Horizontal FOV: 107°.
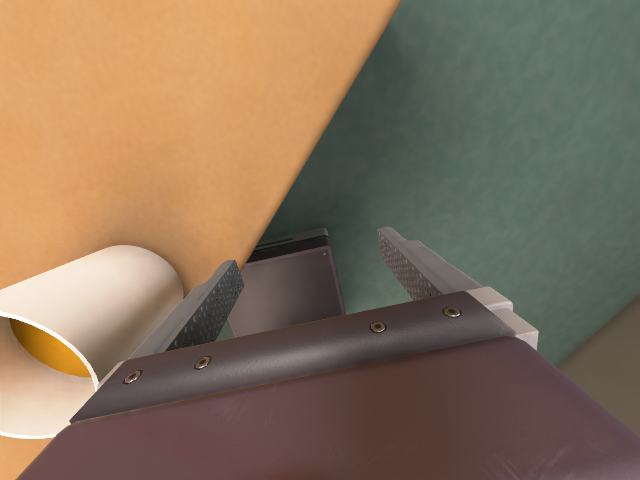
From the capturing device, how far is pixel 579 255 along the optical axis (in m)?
1.047

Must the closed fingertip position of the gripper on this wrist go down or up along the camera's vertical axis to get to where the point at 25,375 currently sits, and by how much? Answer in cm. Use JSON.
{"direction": "down", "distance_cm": 7.4}

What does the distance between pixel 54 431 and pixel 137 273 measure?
9.4cm

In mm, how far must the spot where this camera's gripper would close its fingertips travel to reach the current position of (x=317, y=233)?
672

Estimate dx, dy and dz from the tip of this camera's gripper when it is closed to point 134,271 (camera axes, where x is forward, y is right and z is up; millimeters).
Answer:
(-15, -125, -9)

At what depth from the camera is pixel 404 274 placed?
0.435 feet

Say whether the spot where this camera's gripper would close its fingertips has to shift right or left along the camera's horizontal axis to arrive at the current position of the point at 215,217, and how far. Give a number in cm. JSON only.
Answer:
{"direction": "left", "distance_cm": 7.7}

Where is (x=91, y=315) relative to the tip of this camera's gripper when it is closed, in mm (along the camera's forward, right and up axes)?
(-56, -117, -27)

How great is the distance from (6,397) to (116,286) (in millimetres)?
87

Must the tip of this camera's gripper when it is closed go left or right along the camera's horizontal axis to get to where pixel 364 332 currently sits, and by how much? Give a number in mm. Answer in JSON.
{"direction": "right", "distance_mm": 21}

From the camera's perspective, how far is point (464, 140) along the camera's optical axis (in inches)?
34.34

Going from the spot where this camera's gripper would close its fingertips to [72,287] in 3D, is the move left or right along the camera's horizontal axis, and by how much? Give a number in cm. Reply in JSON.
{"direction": "left", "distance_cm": 13.2}

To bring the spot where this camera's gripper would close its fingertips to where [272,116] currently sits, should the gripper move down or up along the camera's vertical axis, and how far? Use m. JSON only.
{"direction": "up", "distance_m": 0.104}

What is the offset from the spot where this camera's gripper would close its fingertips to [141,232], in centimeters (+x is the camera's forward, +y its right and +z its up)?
(1.0, -13.9, 2.0)

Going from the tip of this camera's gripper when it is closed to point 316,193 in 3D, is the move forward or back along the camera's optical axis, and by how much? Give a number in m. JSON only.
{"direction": "forward", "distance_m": 0.724}

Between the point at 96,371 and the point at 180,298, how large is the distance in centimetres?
8.6

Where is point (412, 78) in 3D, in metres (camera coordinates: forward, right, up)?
(0.802, 0.314, 0.549)

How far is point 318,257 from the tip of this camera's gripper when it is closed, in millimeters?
548

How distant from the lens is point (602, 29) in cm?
78.2

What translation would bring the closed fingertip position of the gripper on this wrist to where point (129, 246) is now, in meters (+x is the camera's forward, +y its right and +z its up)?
(0.008, -0.147, 0.009)
